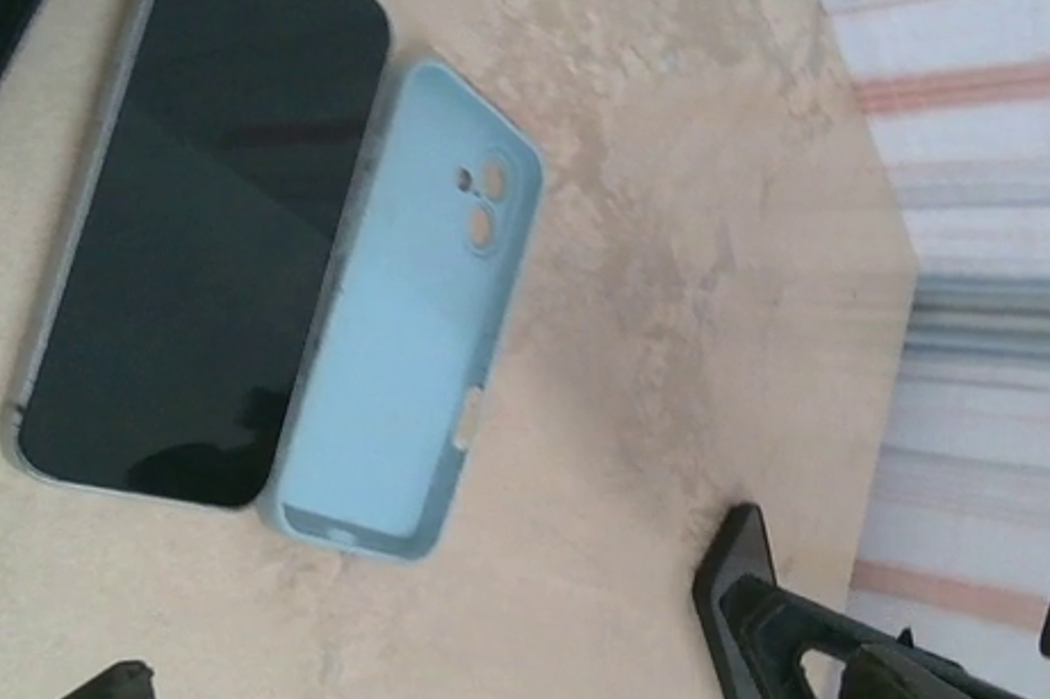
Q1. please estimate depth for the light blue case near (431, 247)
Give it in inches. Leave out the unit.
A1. 11.3

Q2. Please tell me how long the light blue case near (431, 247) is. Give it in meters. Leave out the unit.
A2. 0.154

